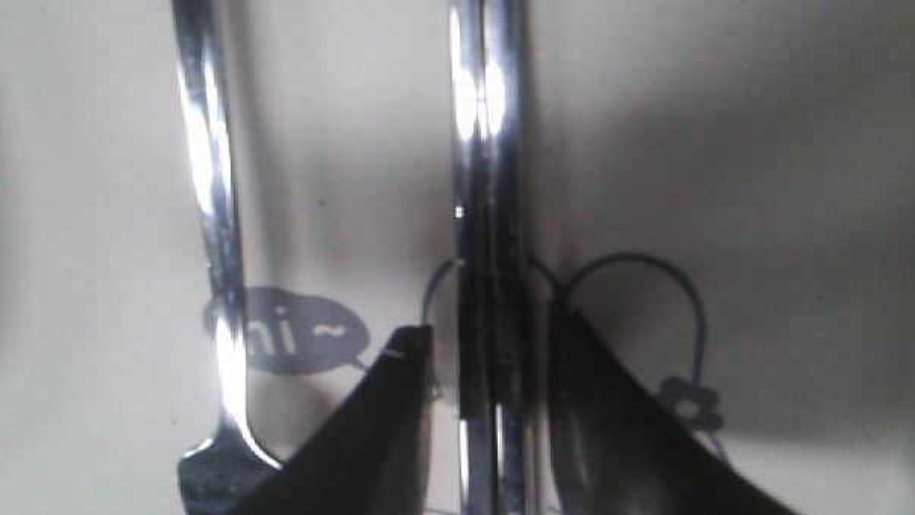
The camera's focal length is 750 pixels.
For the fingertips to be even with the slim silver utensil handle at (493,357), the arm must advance 12 mm.
